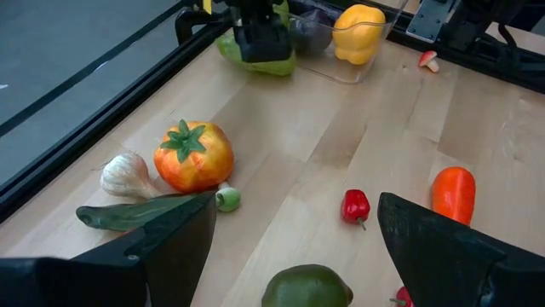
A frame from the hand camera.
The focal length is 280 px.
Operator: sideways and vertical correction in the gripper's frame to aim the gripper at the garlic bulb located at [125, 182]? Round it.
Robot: Aligning the claw with the garlic bulb located at [125, 182] in the gripper's own frame takes 16 cm to the left and 6 cm down.
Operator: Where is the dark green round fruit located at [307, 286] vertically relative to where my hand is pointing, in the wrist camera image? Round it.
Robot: Looks like 12 cm down.
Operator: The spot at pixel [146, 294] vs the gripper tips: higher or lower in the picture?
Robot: The spot at pixel [146, 294] is lower in the picture.
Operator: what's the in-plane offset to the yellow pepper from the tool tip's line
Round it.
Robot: About 11 cm to the right and 8 cm up.
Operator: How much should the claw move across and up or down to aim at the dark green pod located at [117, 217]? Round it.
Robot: Shift it 16 cm to the left and 9 cm down.
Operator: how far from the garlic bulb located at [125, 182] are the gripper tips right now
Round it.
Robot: It's 24 cm.
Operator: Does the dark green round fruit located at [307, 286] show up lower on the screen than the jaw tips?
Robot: Yes.
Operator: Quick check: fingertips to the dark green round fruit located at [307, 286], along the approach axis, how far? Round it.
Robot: The dark green round fruit located at [307, 286] is 8 cm ahead.
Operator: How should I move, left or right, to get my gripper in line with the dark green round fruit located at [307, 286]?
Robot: Pretty sure it's right.
